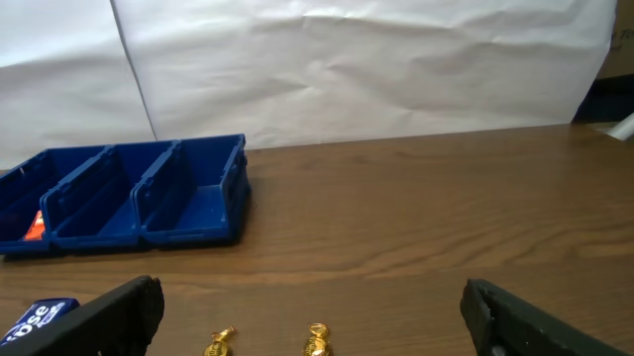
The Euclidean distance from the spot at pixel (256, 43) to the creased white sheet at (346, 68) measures 15.2 centimetres.
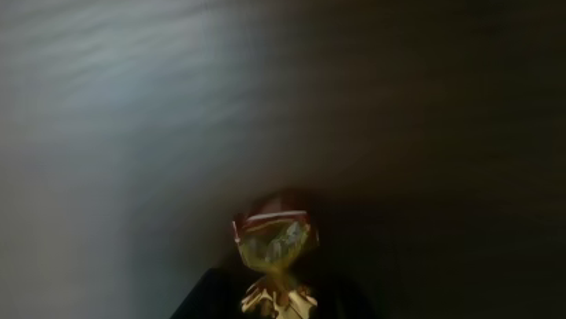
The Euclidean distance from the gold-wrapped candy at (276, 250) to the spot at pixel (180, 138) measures 3.0 centimetres.
